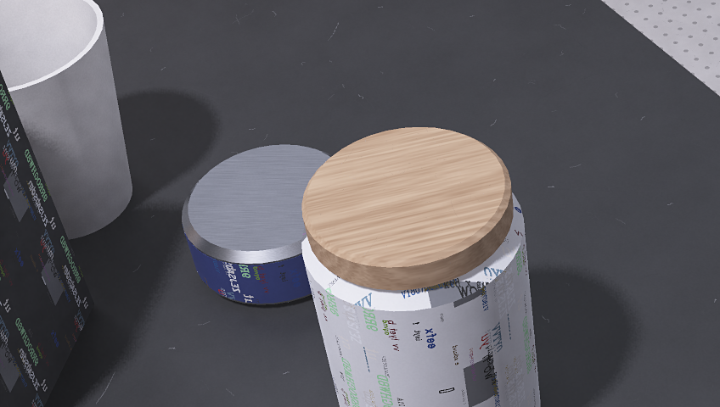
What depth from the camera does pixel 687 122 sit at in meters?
0.68

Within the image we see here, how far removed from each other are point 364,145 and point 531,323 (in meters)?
0.09

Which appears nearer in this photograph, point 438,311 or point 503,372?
point 438,311

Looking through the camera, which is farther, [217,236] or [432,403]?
[217,236]

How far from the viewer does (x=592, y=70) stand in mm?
721

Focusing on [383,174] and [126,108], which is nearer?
[383,174]

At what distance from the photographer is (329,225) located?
0.46 metres

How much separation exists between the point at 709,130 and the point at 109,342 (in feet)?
1.04

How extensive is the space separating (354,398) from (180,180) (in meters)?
0.24

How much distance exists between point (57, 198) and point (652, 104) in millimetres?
311

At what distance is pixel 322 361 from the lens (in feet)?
1.93

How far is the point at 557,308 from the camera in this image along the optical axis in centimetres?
59.1

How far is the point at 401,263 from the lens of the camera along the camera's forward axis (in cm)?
44.2

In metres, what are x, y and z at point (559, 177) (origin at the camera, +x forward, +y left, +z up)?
(0.658, -0.100, 0.013)

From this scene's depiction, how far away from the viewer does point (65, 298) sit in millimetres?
609

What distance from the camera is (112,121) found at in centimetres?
65.6

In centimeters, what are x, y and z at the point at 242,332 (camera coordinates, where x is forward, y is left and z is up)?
(60.9, 5.5, -6.0)
